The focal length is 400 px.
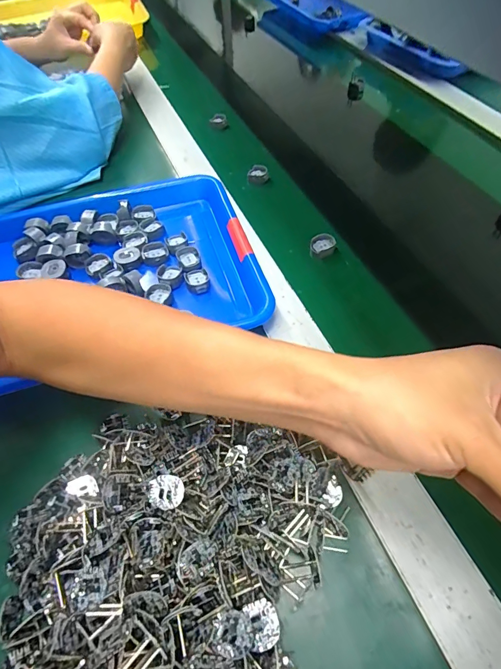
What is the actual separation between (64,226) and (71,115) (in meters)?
0.16

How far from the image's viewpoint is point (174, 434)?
31.5cm

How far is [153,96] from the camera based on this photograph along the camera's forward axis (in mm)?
718

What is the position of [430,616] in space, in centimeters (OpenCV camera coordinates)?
(11.3, 17.8, 24.9)

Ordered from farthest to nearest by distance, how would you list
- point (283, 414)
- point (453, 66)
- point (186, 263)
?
point (453, 66) > point (186, 263) > point (283, 414)

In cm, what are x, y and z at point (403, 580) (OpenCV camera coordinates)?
(10.1, 16.2, 26.1)

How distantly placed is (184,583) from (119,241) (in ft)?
1.16

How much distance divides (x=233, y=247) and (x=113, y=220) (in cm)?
16.0

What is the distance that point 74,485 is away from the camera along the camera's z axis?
0.983 ft

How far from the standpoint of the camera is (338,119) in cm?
124.8

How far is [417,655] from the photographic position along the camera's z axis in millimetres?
239

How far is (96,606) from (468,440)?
0.23 m

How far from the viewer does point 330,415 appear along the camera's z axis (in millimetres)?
206

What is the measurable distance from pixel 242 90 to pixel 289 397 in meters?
1.33

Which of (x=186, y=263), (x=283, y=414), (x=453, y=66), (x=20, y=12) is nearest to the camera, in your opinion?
(x=283, y=414)

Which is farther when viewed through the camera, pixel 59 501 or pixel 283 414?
pixel 59 501

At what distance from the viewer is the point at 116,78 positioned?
658mm

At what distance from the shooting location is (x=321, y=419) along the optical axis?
21.1cm

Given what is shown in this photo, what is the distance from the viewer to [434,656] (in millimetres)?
239

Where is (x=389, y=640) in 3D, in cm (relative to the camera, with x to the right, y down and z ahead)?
(8.5, 18.8, 24.3)

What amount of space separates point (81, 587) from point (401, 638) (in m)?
0.20

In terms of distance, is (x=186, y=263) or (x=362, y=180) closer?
(x=186, y=263)

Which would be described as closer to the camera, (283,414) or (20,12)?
(283,414)
